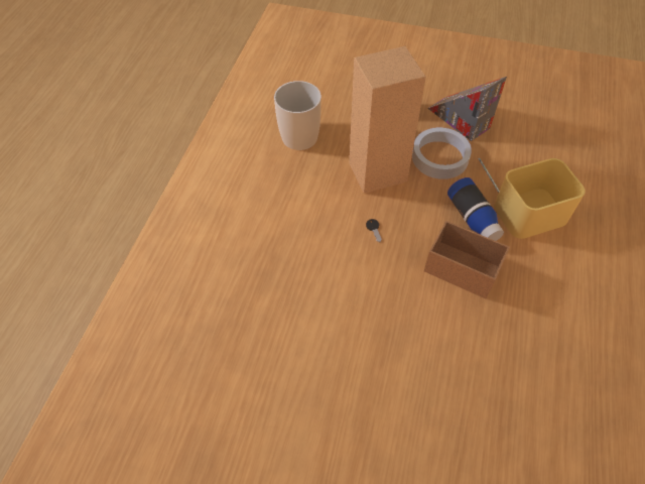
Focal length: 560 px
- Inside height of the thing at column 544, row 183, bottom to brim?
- About 6.8 cm
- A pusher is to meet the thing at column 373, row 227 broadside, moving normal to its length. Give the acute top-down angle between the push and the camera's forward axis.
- About 83°
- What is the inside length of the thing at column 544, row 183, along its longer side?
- About 9.3 cm
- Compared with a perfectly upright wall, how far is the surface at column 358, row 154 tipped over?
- About 0°
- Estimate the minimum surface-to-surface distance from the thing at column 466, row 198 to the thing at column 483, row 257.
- About 1.8 cm
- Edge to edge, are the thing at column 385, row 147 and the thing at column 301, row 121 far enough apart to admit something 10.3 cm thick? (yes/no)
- No
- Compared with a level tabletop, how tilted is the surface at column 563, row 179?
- About 90°
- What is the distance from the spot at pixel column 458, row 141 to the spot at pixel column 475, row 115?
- About 5.0 cm
